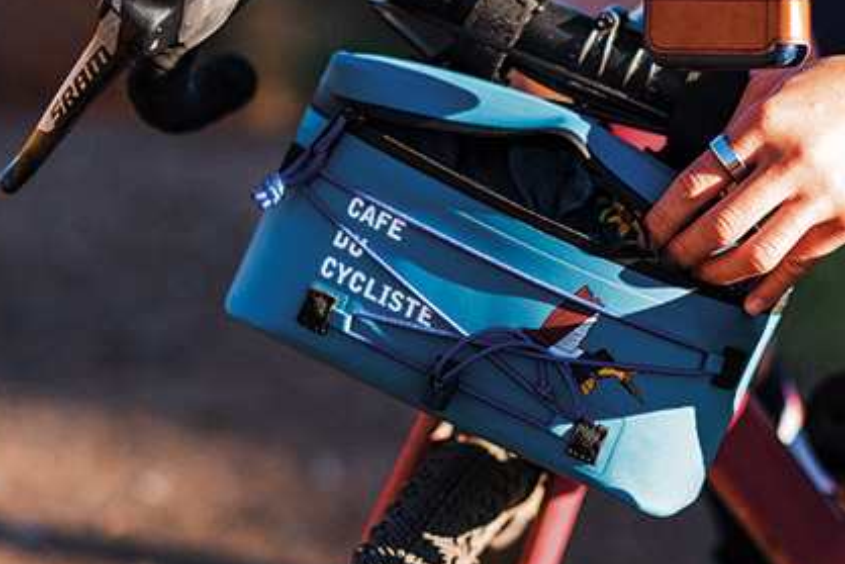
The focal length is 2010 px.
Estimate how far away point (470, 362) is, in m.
0.89
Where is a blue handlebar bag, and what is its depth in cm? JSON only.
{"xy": [500, 275], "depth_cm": 88.5}
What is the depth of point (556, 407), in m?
0.89
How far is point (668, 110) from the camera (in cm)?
93.5
